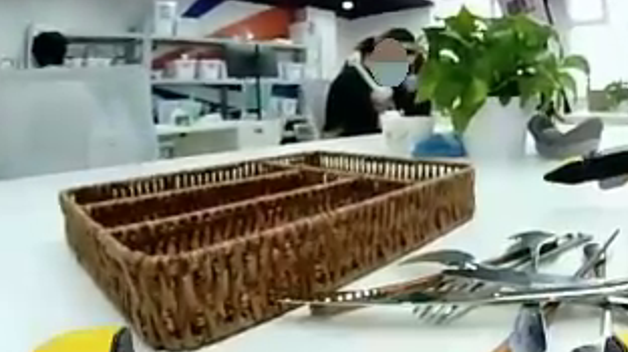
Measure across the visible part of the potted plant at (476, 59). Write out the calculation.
Real size ≈ 25.3 cm
Edge pixels: (440, 25), (532, 112)
Apparent size = sqrt((532 - 440)^2 + (112 - 25)^2) = 127 px
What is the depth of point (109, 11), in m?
3.760
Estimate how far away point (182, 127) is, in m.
2.982
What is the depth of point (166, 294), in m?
0.177
